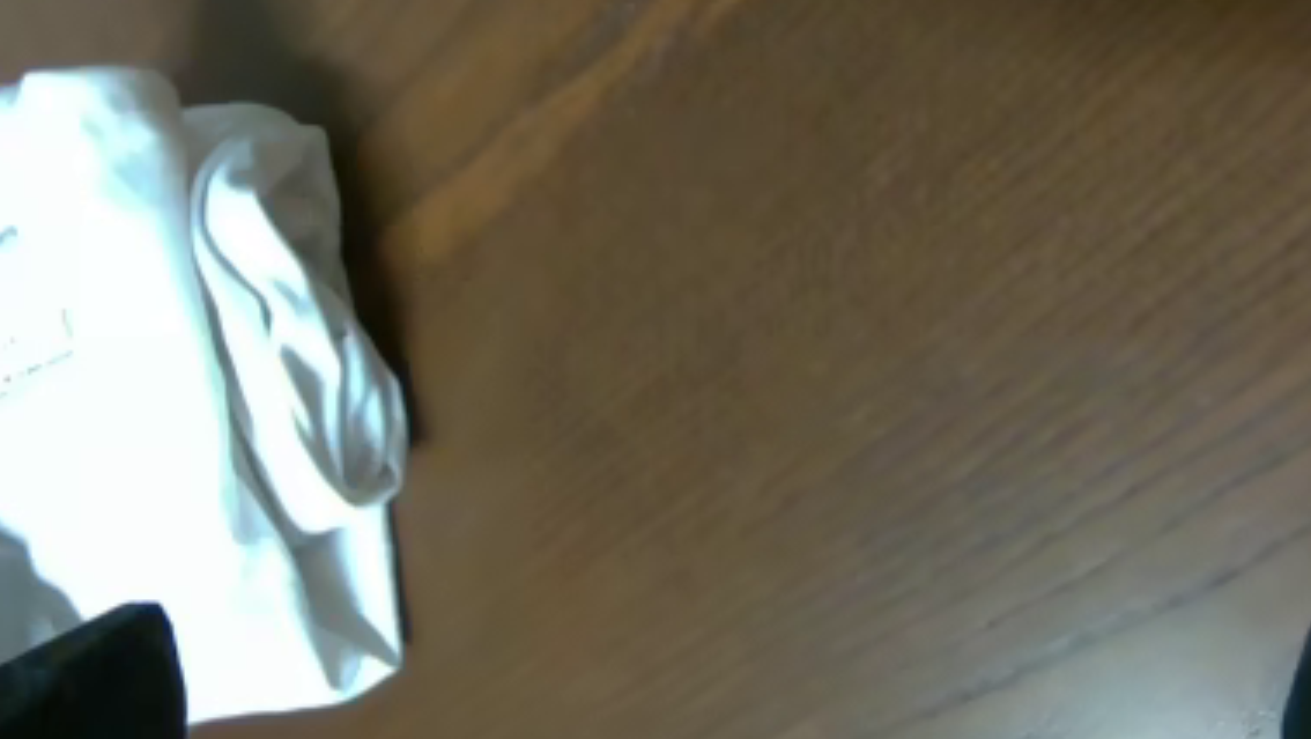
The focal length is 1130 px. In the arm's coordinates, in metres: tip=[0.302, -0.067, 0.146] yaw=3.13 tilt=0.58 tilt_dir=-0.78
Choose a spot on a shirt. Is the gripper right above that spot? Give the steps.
Shirt: pixel (157, 421)
Going straight down, the gripper lands at: (1061, 435)
Error right in the picture ≈ -0.201 m
Error up in the picture ≈ -0.003 m
Picture right, in the arm's axes = (cos(yaw), sin(yaw)) = (cos(3.13), sin(3.13)) = (-1.000, 0.012)
Picture up, in the arm's axes = (-sin(yaw), cos(yaw)) = (-0.012, -1.000)
Move = error right × picture right + error up × picture up = -0.201 × (-1.000, 0.012) + (-0.003) × (-0.012, -1.000) = (0.201, 0.001) m
New position = tip + move = (0.302, -0.067) + (0.201, 0.001) = (0.503, -0.066) m
Distance to move = √(0.201² + 0.001²) = 0.201 m
Lined up (within 0.02 m)? 0.201 ≥ 0.02, so no
